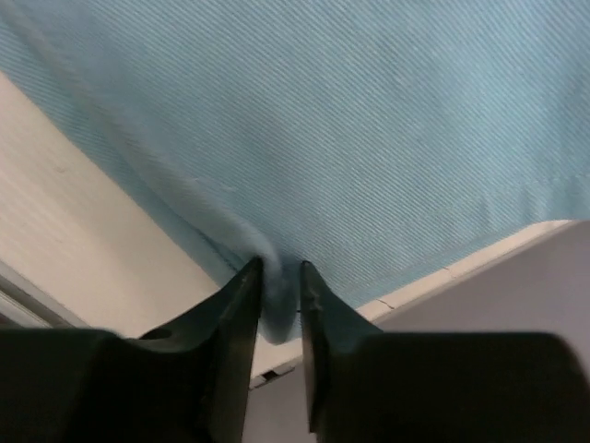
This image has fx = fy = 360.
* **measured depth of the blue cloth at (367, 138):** 13.2 centimeters
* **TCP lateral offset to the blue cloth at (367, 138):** Right 3.2 centimeters
